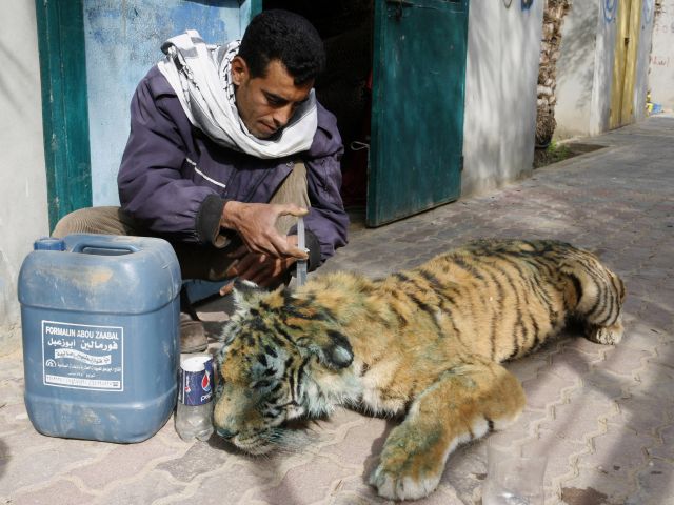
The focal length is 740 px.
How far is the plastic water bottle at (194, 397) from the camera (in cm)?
288.9
